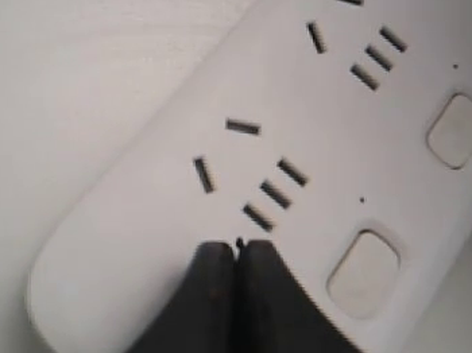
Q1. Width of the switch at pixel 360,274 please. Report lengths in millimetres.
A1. 12 millimetres

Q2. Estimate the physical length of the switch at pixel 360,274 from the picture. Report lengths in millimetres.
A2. 18 millimetres

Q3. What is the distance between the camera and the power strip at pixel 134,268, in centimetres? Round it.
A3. 13 centimetres

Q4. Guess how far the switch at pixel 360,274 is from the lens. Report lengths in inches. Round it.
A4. 6 inches

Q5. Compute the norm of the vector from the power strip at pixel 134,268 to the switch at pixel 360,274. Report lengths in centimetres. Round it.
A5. 5 centimetres

